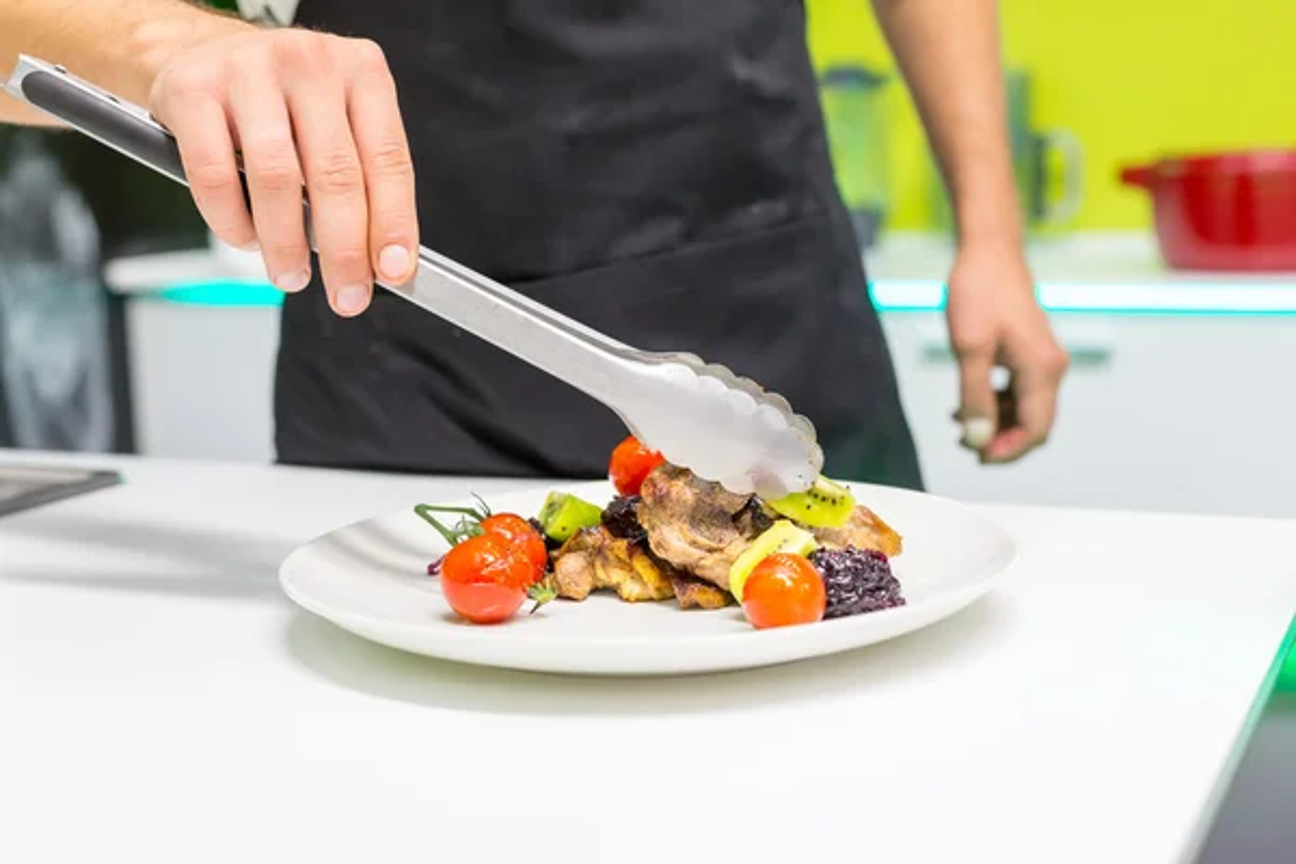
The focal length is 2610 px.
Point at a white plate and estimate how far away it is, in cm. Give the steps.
Position in the image: (616, 627)
Edge pixels: (299, 601), (1011, 562)
Span in the image = √((1011 - 299)² + (601 - 562)²) = 713 px
Actual span ≈ 29.2 cm
Depth = focal length × actual span / span in the image = 2610 × 29.2 / 713 = 106.9 cm
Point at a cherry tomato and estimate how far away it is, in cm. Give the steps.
Position in the image: (487, 579)
Edge pixels: (441, 579), (534, 577)
Span in the image = √((534 - 441)² + (579 - 577)²) = 93 px
Actual span ≈ 3.7 cm
Depth = focal length × actual span / span in the image = 2610 × 3.7 / 93 = 103.8 cm
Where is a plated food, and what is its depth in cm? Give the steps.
Position in the image: (670, 549)
Edge pixels: (433, 562), (899, 554)
Span in the image = √((899 - 433)² + (562 - 554)²) = 466 px
Actual span ≈ 19.4 cm
Depth = focal length × actual span / span in the image = 2610 × 19.4 / 466 = 108.7 cm
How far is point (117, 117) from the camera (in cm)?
107.1
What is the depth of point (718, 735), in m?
0.955
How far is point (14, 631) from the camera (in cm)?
109.7
